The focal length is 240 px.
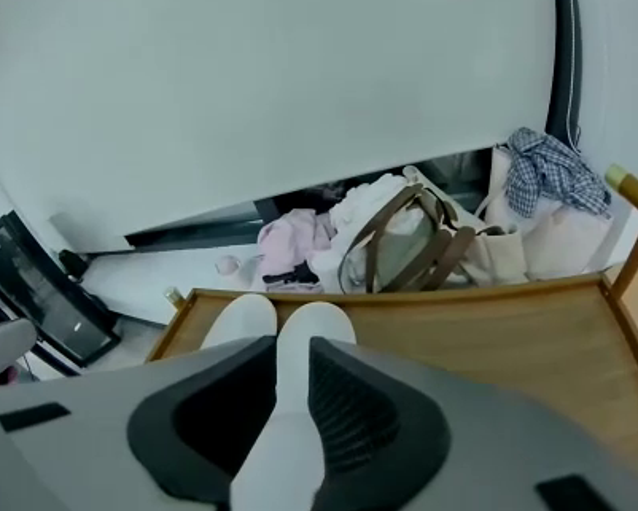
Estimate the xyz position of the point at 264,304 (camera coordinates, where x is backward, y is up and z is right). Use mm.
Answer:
(-327, -70, -74)

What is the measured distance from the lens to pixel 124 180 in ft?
2.182

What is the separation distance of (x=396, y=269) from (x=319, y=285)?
0.754ft

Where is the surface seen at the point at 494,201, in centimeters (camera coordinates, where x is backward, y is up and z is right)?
(-57.2, 13.4, 47.8)

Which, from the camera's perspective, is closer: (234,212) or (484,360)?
(484,360)

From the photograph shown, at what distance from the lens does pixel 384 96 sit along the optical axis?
46.3 centimetres

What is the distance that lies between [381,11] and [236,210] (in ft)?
2.943

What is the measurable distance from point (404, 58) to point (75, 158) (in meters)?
1.130

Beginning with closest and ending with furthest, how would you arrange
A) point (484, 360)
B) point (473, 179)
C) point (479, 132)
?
point (484, 360), point (479, 132), point (473, 179)

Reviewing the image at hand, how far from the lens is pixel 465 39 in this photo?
13.62 inches

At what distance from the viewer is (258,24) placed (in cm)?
35.4

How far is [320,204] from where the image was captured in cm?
86.5

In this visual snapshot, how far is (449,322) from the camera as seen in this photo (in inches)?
10.44

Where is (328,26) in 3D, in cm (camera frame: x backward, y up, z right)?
(-35.8, 45.7, 3.0)

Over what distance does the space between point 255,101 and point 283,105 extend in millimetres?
71

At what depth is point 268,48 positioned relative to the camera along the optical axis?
0.394m

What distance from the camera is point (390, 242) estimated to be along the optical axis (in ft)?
1.664

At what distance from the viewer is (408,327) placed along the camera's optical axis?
277mm

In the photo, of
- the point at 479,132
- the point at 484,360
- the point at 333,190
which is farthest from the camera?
the point at 333,190

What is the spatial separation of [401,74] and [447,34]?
13.4 centimetres

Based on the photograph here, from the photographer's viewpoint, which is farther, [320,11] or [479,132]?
[479,132]

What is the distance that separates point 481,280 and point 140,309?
59.27 inches

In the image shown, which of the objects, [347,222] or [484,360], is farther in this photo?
[347,222]
